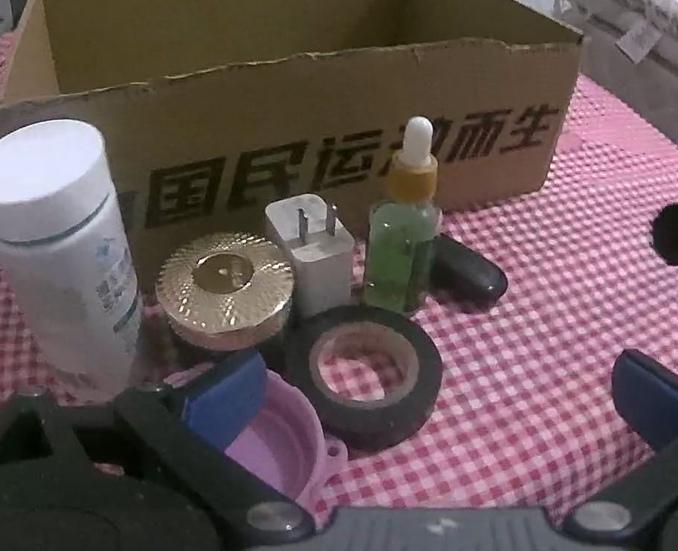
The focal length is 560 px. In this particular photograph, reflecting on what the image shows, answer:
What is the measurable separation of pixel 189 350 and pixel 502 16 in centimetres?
28.8

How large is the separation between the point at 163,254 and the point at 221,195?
4.1 centimetres

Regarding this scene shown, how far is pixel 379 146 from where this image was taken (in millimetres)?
268

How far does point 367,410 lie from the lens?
8.36 inches

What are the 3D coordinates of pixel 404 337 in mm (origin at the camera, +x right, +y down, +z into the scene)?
(28, 27, 239)

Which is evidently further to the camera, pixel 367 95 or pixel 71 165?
pixel 367 95

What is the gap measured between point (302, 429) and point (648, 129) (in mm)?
425

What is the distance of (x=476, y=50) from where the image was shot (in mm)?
249

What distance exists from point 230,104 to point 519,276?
0.17 meters

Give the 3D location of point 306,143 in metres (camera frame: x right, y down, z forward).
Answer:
(-0.016, -0.060, 0.249)

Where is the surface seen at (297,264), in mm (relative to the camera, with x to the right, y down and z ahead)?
(-17, -4, 229)

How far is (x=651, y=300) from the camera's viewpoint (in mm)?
279

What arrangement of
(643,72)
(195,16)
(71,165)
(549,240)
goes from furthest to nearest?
(643,72)
(195,16)
(549,240)
(71,165)

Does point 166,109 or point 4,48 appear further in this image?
point 4,48

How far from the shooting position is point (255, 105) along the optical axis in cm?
22.4

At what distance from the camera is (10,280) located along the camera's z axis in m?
0.17

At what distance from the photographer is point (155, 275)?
262mm

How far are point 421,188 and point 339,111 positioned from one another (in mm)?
55

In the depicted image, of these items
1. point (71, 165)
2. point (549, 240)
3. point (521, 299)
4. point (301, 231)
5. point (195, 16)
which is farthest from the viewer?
point (195, 16)

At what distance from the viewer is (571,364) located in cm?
24.6

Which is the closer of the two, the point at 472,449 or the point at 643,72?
the point at 472,449

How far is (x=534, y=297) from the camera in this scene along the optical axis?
280 mm

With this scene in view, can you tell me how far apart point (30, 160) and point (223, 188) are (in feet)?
0.32
